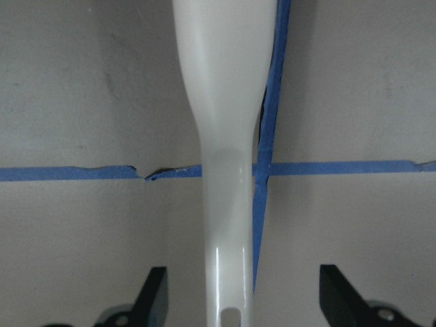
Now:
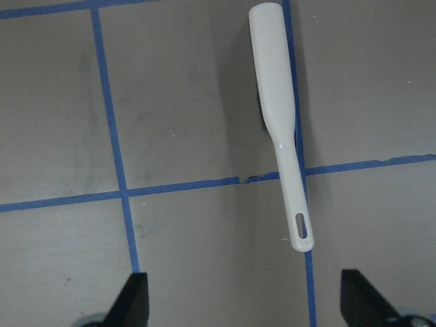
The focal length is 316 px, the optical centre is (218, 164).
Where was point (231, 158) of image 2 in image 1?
[118, 130]
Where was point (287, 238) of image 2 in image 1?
hidden
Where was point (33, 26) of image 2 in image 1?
out of view
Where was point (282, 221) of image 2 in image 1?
hidden
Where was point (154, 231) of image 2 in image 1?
out of view
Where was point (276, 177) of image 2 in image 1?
hidden
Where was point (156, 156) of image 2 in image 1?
out of view
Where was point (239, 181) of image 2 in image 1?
[136, 174]
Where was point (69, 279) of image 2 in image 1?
out of view
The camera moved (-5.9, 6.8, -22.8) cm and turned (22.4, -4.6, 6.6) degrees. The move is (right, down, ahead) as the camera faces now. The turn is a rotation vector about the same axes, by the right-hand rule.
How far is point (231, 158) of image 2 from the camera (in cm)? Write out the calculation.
In image 1: (118, 130)
Lens distortion: small
Without the rotation = (118, 130) rotated by (-22.4, 4.6, -6.6) degrees = (146, 266)
Shift in y = 266 - 158 = 108 px
Pixels from centre = 266 - 164 = 102 px
Depth = (focal length · move down - pixels from centre · move ahead) / shift = (316 · 6.8 - 102 · (-22.8)) / 108 = (2148.8 - (-2325.6)) / 108 = 4474.4 / 108 = 41.4 cm
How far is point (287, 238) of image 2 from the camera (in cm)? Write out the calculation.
In image 1: hidden, so can't triangulate
Depth by eye ≈ 43.3 cm
